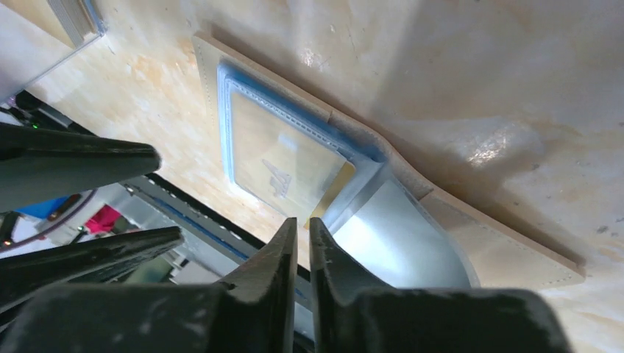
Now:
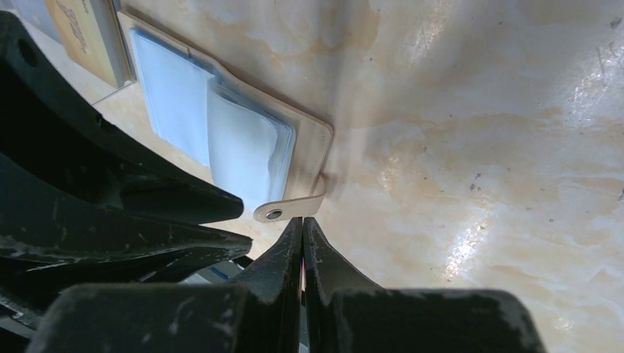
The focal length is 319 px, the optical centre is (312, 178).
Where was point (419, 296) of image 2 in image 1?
on the gripper
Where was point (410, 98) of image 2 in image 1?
[542, 85]
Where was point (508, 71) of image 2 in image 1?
out of view
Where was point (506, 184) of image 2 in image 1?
out of view
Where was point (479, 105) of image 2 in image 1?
out of view
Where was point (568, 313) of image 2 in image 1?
out of view
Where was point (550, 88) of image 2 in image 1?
out of view
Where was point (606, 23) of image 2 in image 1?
out of view
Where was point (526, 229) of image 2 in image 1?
out of view
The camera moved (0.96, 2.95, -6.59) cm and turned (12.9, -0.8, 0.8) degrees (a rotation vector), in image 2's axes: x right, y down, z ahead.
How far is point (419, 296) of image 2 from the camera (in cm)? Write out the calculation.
In image 1: it moves with the camera, so can't triangulate
Depth ~ 3.3 cm
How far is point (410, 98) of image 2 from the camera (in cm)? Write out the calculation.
In image 1: (542, 85)
Lens distortion: small
Corrected for the turn = (542, 85) rotated by (-12.9, 0.8, -0.8) degrees = (539, 156)
Parallax in x = 539 - 410 = 129 px
Pixels from centre = 539 - 312 = 227 px
Depth = (focal length * move right - pixels from centre * move ahead) / parallax = (319 * 0.96 - 227 * (-6.59)) / 129 = (306.24 - (-1495.93)) / 129 = 1802.17 / 129 = 14.0 cm
